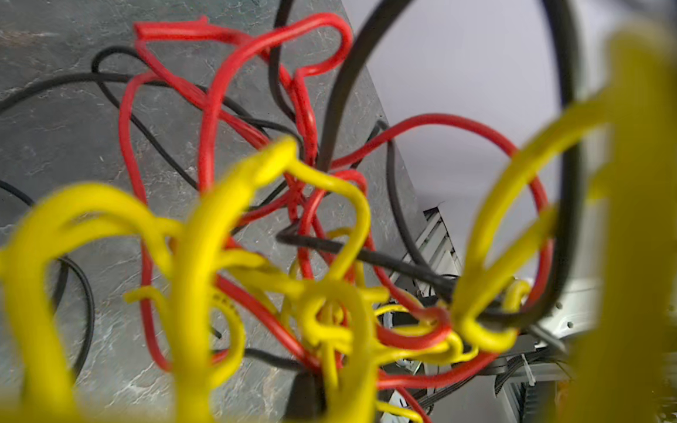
### Need to know if the surface at 435,108 is further from the camera than the surface at 149,358.
yes

### Report the depth value at the surface at 89,191. Roughly is fine.
It's about 71 millimetres away.

### camera to the surface at 70,21 distance pls
Roughly is fine.
About 251 millimetres from the camera.

### what's the gap in depth from the surface at 35,193 to the surface at 103,176
Roughly is fine.
Around 34 millimetres deeper.

### Say the depth of the surface at 438,216. Roughly is fine.
The depth is 760 millimetres.

### Taking depth into account, what's the distance between the surface at 70,21 and the surface at 103,176? Roughly is fine.
It comes to 104 millimetres.

### Kindly provide the distance between the surface at 438,216 and the surface at 149,358. Roughly is fine.
Somewhere around 600 millimetres.

